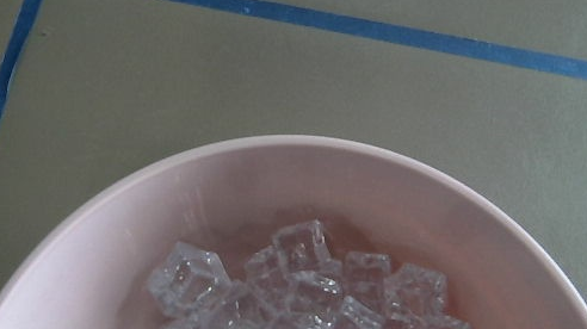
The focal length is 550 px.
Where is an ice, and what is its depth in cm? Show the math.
Position in the image: (190, 281)
Edge pixels: (158, 298), (218, 257)
Apparent size = √((218 - 158)² + (298 - 257)²) = 73 px
True size ≈ 2.9 cm
Depth = focal length × true size / apparent size = 550 × 2.9 / 73 = 21.8 cm
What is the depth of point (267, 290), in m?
0.227
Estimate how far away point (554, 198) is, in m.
0.271
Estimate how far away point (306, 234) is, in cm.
23.0
